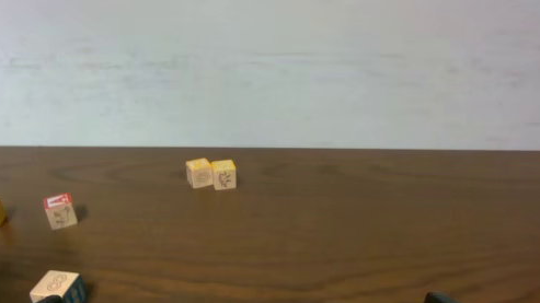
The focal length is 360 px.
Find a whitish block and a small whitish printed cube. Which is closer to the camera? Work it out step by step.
Whitish block: at (223, 165), depth ≈ 48.4 cm
Small whitish printed cube: at (60, 283), depth ≈ 29.6 cm
Compare the depths: 29.6 < 48.4
Closer: small whitish printed cube
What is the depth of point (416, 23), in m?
0.491
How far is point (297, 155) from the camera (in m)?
0.573
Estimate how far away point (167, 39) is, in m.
0.530
